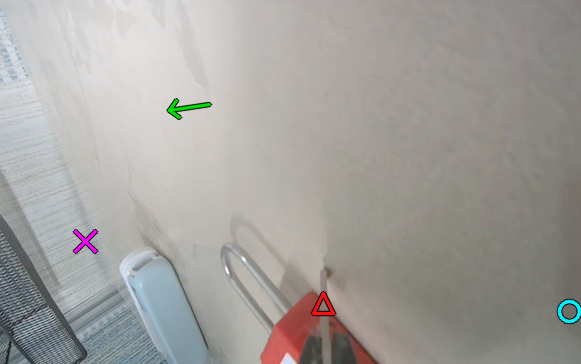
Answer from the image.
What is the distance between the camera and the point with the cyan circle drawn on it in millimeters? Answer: 61 millimeters.
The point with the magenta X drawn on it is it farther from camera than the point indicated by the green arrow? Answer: Yes.
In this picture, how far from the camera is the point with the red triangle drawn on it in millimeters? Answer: 111 millimeters.
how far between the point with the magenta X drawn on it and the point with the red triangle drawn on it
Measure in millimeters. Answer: 617 millimeters.
